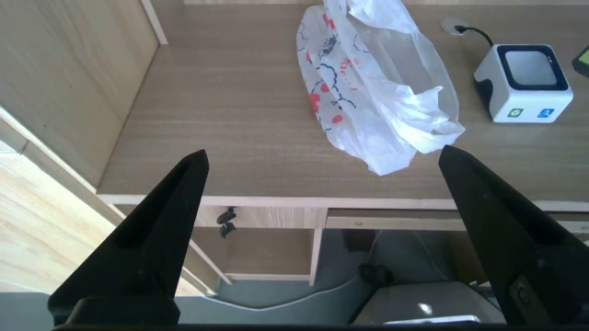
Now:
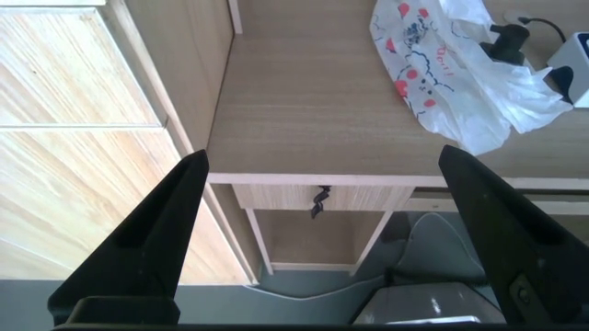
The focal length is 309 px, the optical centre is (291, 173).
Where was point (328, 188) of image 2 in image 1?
[231, 209]
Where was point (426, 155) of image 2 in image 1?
[331, 175]
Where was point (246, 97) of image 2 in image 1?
[157, 113]
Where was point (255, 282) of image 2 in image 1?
[212, 293]
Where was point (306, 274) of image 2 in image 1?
[265, 284]
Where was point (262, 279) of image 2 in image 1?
[221, 290]
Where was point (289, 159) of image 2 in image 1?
hidden
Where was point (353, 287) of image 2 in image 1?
[312, 297]
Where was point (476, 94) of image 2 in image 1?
[375, 111]
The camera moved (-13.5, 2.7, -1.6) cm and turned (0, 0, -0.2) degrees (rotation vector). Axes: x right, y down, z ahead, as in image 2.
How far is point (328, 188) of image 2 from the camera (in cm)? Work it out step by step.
Match in image 1: (231, 209)
Lens distortion: small
Without the rotation = (231, 209) rotated by (0, 0, 0.2) degrees = (231, 209)
Disparity in x = 231 - 328 = -97 px
Pixels from centre = 231 - 291 = -60 px
Depth = (focal length × move right - pixels from centre × move ahead) / disparity = (309 × (-13.5) - (-60) × (-1.6)) / (-97) = (-4171.5 - 96) / (-97) = -4267.5 / (-97) = 44.0 cm
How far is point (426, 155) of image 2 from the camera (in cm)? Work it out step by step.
Match in image 1: (331, 175)
Lens distortion: small
Without the rotation = (331, 175) rotated by (0, 0, 0.2) degrees = (331, 175)
Disparity in x = 331 - 426 = -95 px
Pixels from centre = 331 - 291 = 40 px
Depth = (focal length × move right - pixels from centre × move ahead) / disparity = (309 × (-13.5) - 40 × (-1.6)) / (-95) = (-4171.5 - (-64)) / (-95) = -4107.5 / (-95) = 43.2 cm
